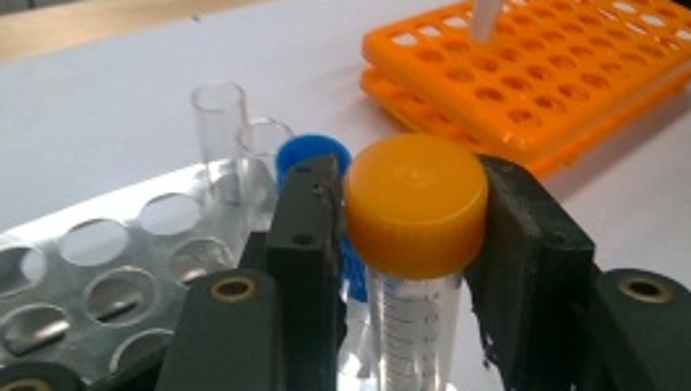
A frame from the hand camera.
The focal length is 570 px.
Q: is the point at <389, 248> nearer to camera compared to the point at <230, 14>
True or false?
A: true
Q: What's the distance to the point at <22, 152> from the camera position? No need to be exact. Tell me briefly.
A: 29 cm from the camera.
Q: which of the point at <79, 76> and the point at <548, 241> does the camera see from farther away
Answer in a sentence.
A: I'd go with the point at <79, 76>.
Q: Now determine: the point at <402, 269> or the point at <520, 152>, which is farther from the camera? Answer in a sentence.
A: The point at <520, 152> is deeper.
